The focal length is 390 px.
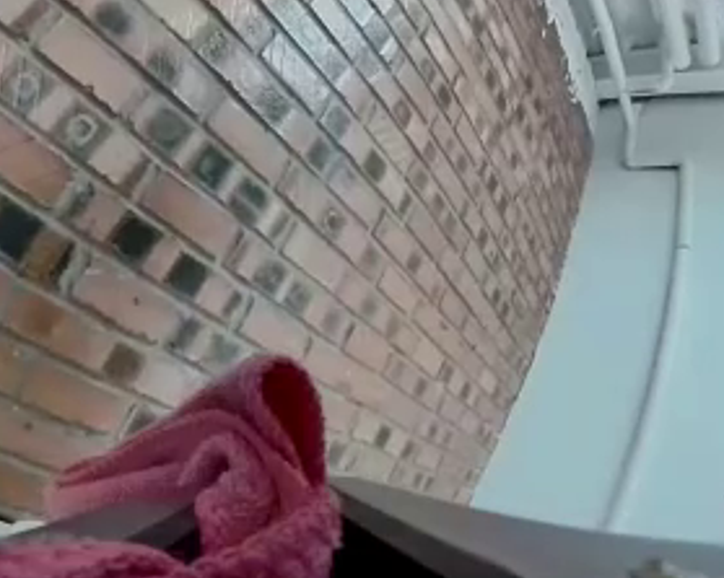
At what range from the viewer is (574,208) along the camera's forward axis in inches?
51.58

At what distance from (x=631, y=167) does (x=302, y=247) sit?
1.379m

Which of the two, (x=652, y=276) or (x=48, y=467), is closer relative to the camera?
(x=48, y=467)

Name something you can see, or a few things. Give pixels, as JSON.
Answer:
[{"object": "cloth", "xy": [219, 517]}]

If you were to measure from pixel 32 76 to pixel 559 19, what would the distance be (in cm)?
146.6

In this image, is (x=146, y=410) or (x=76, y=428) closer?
(x=76, y=428)

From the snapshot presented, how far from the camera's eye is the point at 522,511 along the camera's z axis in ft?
3.232

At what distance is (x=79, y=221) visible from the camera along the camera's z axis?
12.93 inches

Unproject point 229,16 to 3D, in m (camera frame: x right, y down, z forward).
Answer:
(-0.153, -0.332, 0.399)

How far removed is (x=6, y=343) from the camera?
0.955 ft

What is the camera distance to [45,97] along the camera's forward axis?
28.3 cm

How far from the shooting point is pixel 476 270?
0.870m

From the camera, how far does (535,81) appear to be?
3.261 feet

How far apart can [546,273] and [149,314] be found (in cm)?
113.2

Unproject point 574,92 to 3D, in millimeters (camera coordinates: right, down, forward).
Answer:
(761, -684, 1229)

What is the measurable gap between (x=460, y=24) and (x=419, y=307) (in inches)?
23.33

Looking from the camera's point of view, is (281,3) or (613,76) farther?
(613,76)

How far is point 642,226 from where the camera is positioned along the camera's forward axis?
1183 mm
